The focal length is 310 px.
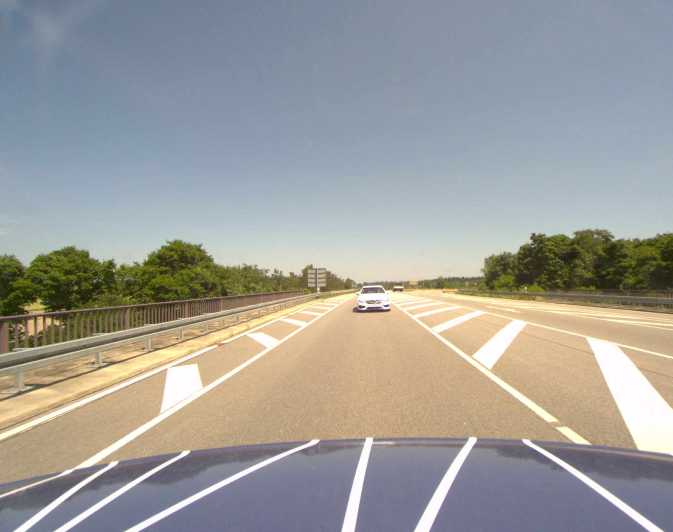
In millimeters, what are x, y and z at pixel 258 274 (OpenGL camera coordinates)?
(-9320, -1105, -39105)

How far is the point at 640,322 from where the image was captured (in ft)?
35.7

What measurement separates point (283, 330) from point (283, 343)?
2766 mm

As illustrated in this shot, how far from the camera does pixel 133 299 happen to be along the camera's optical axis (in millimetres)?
47135

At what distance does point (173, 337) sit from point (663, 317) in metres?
19.6

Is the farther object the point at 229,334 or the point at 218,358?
the point at 229,334

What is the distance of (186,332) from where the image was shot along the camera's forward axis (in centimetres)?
855

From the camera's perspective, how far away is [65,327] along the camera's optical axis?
675 cm

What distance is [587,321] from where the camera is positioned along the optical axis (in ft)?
36.9

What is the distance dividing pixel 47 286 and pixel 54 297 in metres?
6.38

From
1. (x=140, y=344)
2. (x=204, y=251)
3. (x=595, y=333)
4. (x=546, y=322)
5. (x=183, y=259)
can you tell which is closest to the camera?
(x=140, y=344)

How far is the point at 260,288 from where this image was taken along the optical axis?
39244mm

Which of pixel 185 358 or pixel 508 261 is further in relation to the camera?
pixel 508 261

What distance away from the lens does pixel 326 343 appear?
8.78m

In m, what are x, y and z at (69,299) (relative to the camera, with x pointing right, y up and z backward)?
(-30.78, -4.05, -39.36)

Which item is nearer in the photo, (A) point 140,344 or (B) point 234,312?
(A) point 140,344

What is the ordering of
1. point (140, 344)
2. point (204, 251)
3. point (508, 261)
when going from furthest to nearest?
point (508, 261) > point (204, 251) > point (140, 344)

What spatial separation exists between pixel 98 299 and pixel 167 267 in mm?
14058

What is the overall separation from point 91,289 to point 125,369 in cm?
4584

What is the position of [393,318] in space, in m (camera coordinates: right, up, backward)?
(2.68, -2.42, -13.59)

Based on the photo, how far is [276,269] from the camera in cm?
4407

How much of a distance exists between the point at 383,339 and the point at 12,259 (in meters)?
49.6

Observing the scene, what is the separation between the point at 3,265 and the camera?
38.9 m
